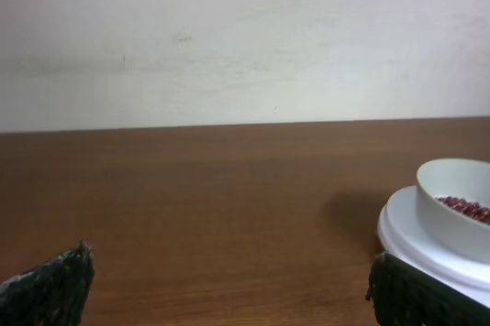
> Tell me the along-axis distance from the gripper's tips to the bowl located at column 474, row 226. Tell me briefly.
The bowl located at column 474, row 226: 12.1 centimetres.
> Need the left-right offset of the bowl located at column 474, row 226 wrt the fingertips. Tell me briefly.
Just about 19.4 centimetres to the right.
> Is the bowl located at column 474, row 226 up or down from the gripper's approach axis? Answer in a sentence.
The gripper should go down.
